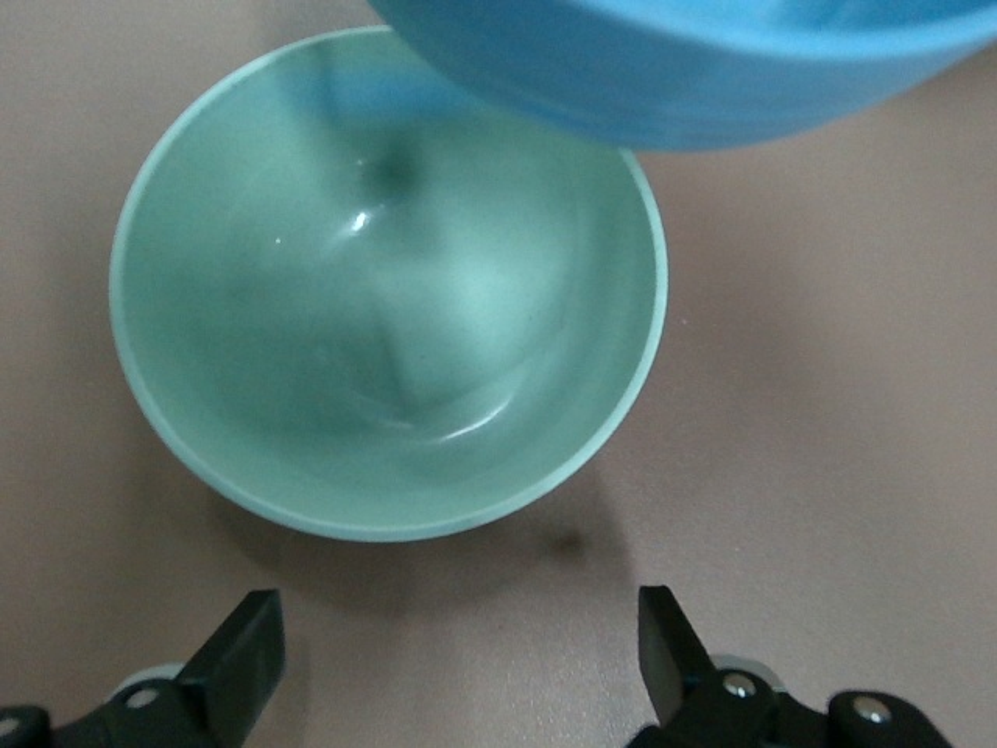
In image space, the end effector points at the blue bowl at x=639, y=74 after moving up.
For the fingers to line up with the green bowl at x=390, y=289, the hand should shift 2.5cm left.
Seen from the hand camera, aiming at the green bowl at x=390, y=289 calls for a shift up.
The camera sees the blue bowl at x=639, y=74 at a depth of 9.0cm.
The left-right offset of the blue bowl at x=639, y=74 with respect to the end effector is 3.1cm right.
From where the picture was taken, the green bowl at x=390, y=289 is about 19.3cm away.
